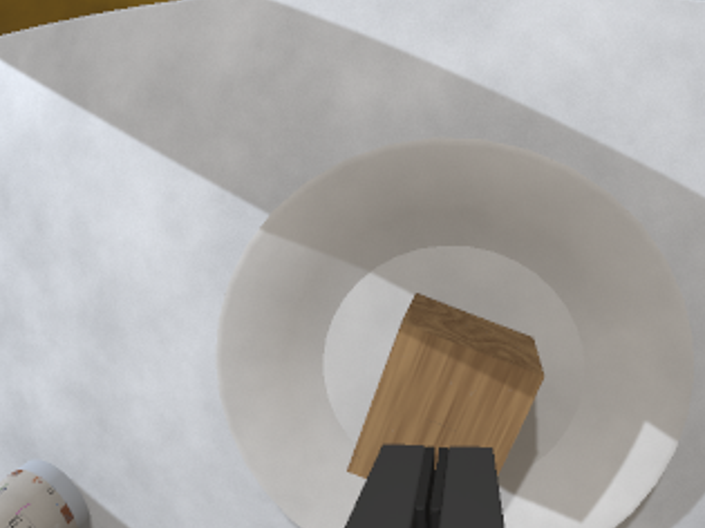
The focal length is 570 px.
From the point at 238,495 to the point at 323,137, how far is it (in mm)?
187

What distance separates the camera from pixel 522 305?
0.756 feet

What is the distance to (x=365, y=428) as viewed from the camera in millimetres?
206

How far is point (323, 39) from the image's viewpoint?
0.23 meters

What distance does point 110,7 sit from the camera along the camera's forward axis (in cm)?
41.6

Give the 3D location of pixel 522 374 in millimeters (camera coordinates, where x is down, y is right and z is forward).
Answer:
(39, 58, 190)

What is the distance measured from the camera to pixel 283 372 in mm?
252

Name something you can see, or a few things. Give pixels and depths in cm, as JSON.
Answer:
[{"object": "block", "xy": [450, 385], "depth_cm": 19.6}, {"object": "plate", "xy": [480, 262], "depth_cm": 23.1}]

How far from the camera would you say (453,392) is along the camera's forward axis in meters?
0.20

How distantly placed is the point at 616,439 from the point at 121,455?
26.1 centimetres

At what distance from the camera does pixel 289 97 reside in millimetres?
241

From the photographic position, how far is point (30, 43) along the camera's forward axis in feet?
0.88

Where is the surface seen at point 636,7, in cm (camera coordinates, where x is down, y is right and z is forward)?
(-10.9, 11.5, 20.1)
